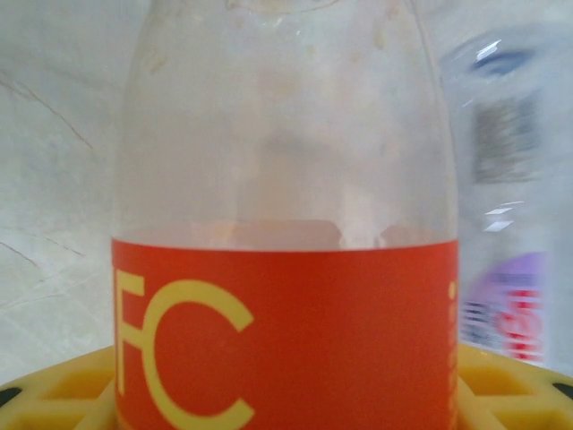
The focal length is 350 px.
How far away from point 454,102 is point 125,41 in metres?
0.155

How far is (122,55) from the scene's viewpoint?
0.147 meters

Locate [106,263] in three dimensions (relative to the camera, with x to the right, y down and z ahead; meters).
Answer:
(-0.073, 0.020, 0.146)

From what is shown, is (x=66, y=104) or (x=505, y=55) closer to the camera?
(x=66, y=104)

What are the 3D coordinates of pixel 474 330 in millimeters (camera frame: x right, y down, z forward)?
(97, 57, 175)

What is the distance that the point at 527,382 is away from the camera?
64 millimetres

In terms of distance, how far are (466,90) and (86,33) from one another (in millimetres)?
177

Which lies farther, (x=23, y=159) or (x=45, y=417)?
(x=23, y=159)

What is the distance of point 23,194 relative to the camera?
5.53 inches

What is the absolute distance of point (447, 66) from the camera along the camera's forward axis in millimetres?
174

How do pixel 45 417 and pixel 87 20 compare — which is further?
pixel 87 20

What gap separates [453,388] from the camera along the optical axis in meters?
0.060

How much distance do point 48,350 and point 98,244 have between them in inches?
1.86

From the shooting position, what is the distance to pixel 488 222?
17.7cm

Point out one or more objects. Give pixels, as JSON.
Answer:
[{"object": "orange-labelled bottle", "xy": [286, 340]}]

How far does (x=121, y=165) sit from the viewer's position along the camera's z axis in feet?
0.482

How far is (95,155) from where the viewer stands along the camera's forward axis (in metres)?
0.145
